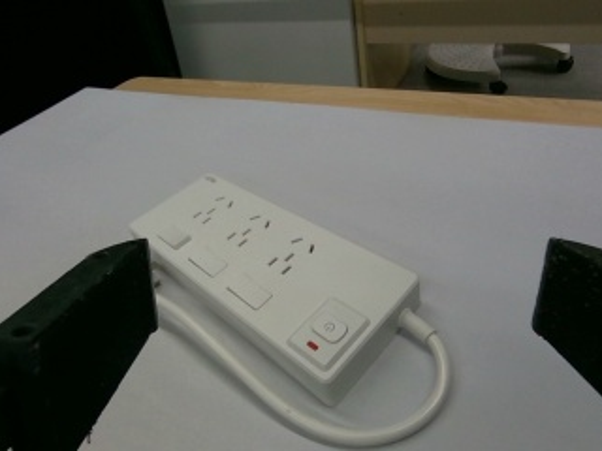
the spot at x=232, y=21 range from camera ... 62.4 inches
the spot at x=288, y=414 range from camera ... 8.1 inches
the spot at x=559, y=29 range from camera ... 46.9 inches
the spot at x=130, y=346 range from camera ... 3.2 inches
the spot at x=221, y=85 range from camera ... 25.3 inches
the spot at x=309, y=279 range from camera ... 9.8 inches
